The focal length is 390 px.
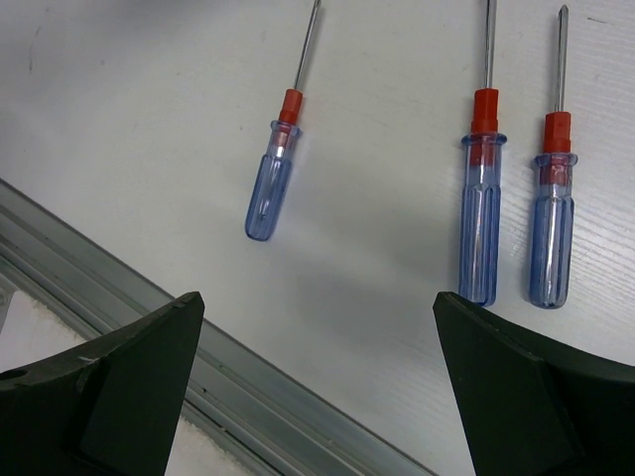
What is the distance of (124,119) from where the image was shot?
1.070 feet

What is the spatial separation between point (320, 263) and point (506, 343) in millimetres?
176

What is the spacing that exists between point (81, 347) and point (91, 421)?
2.3 centimetres

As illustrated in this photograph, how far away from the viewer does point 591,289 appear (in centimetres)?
20.5

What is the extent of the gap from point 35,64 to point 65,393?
0.421 meters

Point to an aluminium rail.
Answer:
(148, 307)

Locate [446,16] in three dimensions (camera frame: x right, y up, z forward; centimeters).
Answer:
(7.4, 13.4, 23.0)

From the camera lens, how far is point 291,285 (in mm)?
270

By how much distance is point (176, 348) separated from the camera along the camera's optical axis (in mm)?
123

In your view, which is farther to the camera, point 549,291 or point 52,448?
point 549,291

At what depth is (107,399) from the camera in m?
0.084

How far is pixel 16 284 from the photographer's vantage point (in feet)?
1.237

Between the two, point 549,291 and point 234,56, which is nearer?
point 549,291

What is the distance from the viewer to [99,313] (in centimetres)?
34.6

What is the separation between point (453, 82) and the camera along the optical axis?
229 mm

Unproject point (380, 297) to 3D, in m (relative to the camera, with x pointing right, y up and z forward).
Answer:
(0.037, -0.036, 0.247)

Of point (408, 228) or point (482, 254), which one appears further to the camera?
point (408, 228)

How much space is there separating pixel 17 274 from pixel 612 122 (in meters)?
0.500
